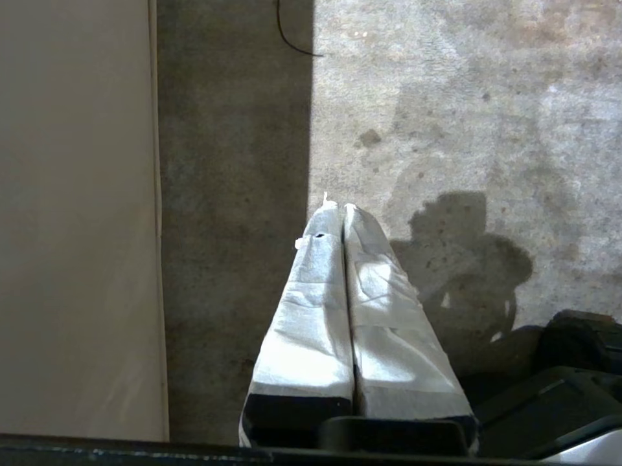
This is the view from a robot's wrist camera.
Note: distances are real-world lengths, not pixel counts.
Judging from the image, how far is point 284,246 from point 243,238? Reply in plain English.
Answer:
Somewhere around 5.3 cm.
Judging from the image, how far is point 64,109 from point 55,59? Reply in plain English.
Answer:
Somewhere around 2.3 cm.
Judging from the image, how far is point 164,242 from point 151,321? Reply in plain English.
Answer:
Somewhere around 18.6 cm.
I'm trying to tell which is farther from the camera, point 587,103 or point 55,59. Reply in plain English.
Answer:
Point 587,103 is more distant.
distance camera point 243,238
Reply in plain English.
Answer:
Depth: 52.1 cm.
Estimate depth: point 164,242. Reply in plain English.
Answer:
Approximately 52.3 cm.
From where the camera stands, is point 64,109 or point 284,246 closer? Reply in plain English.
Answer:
Point 64,109, by the look of it.
